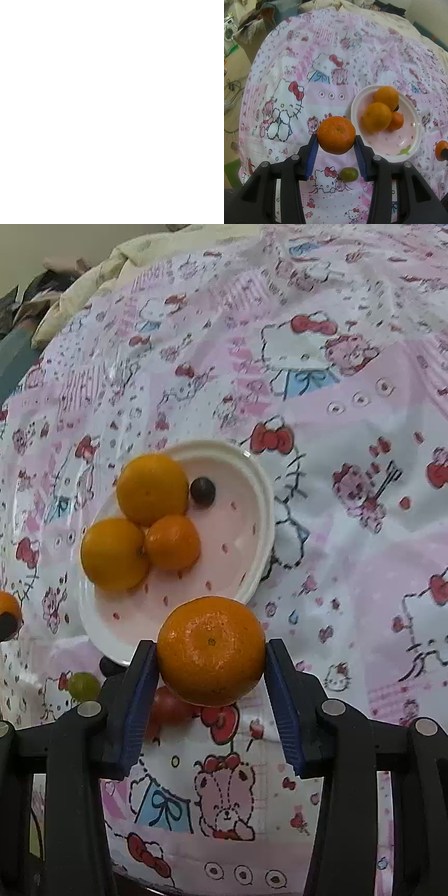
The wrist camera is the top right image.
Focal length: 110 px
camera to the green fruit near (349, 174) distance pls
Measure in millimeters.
160

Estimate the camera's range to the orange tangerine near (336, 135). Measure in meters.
0.104

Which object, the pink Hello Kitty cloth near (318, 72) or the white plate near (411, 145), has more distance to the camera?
pink Hello Kitty cloth

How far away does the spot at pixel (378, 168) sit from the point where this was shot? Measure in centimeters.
6.3

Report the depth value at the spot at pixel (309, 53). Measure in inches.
11.5

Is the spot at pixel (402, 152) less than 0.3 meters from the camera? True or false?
True

